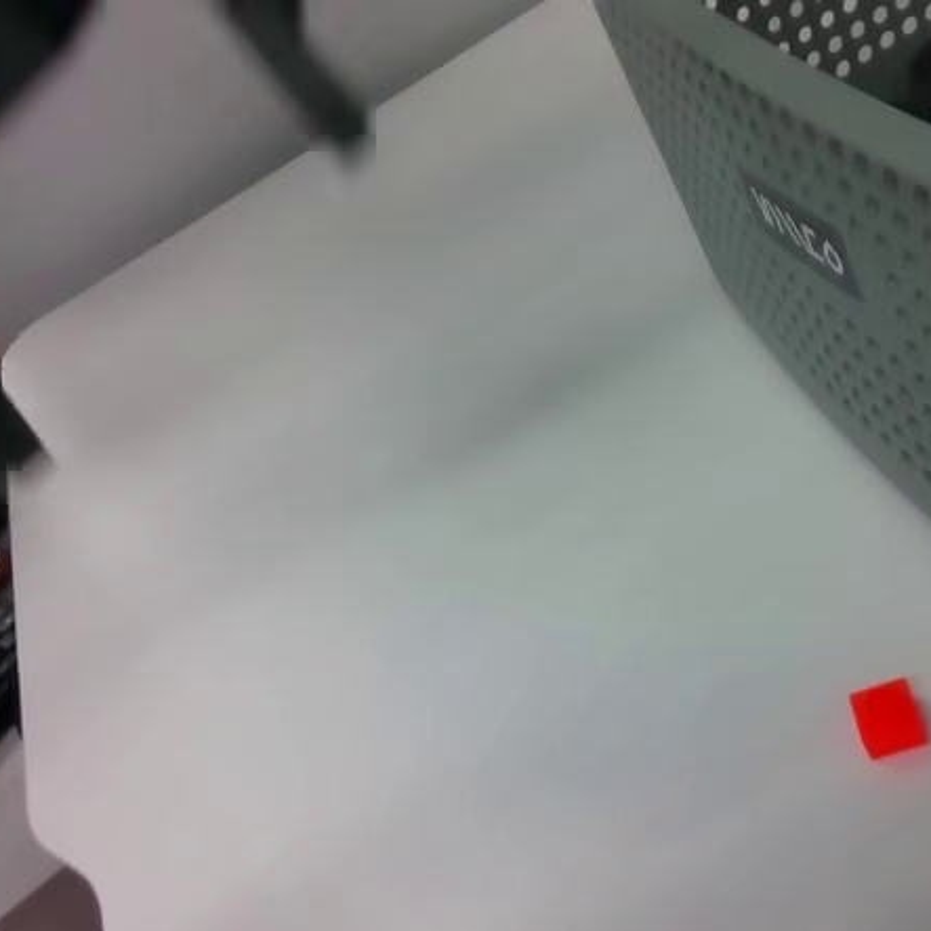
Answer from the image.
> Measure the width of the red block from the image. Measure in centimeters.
1.8 cm.
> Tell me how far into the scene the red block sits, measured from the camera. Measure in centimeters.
32.5 cm.
